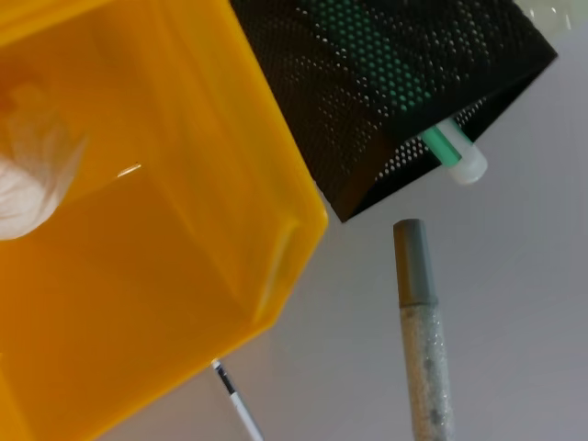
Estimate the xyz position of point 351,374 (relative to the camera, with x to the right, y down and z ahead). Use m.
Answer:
(0.029, 0.085, 0.312)

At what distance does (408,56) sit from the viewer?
18.2 cm

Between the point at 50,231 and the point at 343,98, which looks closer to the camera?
the point at 343,98

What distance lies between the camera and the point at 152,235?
0.308m

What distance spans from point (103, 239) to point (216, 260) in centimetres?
7.0

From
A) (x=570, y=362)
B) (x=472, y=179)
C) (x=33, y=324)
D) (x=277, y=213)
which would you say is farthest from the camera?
(x=570, y=362)

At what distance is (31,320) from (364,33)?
22.0cm

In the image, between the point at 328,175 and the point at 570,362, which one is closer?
the point at 328,175

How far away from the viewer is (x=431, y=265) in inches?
13.42

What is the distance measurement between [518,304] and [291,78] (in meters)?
0.217

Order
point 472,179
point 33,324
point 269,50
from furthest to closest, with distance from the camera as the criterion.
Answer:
point 33,324
point 472,179
point 269,50

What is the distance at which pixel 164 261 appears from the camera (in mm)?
304

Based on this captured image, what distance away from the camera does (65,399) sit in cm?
27.8

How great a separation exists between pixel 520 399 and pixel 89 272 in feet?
0.825

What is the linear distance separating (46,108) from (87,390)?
0.149m

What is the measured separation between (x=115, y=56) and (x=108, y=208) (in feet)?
0.380

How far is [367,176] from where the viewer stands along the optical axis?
19.4 cm

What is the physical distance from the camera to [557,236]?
36.3cm

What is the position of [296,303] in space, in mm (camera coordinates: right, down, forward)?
(-2, 47, 321)

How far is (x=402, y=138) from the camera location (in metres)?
0.173

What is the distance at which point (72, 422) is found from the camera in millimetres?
275

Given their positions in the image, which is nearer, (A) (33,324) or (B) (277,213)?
(B) (277,213)

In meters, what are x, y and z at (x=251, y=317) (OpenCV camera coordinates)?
(-0.026, 0.050, 0.294)
